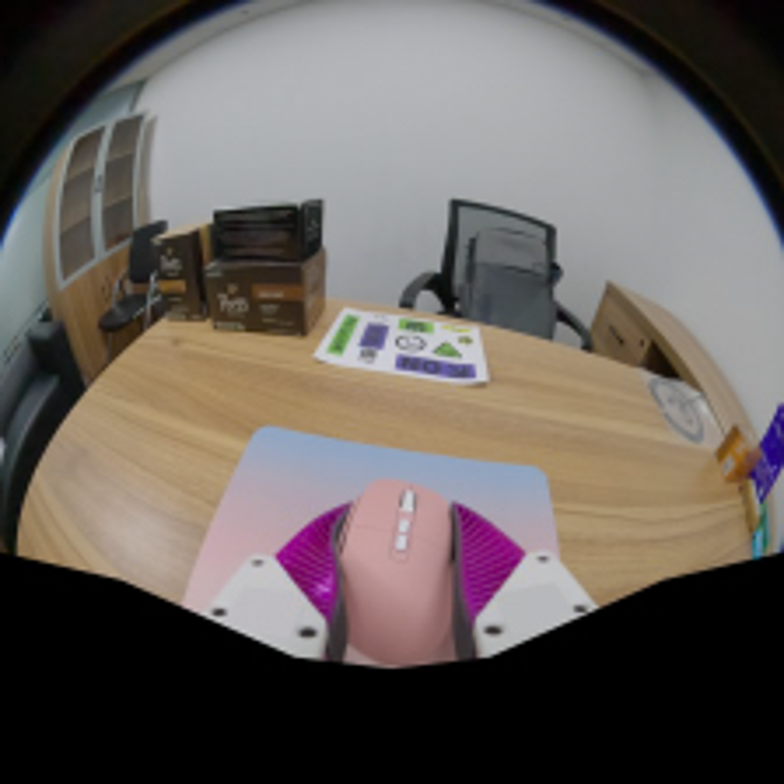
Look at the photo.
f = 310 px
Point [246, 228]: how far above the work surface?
~0.144m
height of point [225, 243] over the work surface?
~0.125m
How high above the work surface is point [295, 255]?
~0.106m
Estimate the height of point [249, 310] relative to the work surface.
~0.034m
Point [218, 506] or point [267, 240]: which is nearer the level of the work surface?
point [218, 506]
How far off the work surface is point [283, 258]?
~0.103m
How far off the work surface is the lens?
~0.207m
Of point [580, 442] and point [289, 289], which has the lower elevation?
point [580, 442]
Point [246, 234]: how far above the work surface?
~0.136m
